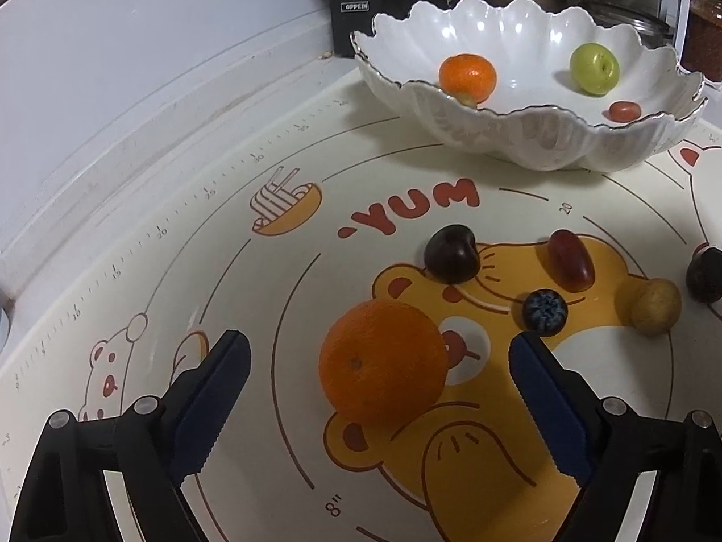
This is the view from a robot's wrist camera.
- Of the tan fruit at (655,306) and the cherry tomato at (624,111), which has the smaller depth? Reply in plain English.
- Between the cherry tomato at (624,111) and the tan fruit at (655,306), the nearer to the camera turns out to be the tan fruit.
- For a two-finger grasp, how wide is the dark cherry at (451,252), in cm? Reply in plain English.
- The dark cherry at (451,252) has a width of 2.6 cm.
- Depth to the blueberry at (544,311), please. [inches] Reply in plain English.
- In camera coordinates, the blueberry at (544,311) has a depth of 5.3 in.
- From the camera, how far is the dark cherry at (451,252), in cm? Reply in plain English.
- The dark cherry at (451,252) is at a depth of 15.6 cm.
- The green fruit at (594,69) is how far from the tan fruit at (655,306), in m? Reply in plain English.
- The segment joining the tan fruit at (655,306) and the green fruit at (594,69) has a length of 0.220 m.
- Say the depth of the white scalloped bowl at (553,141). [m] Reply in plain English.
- From where the picture was taken, the white scalloped bowl at (553,141) is about 0.149 m away.
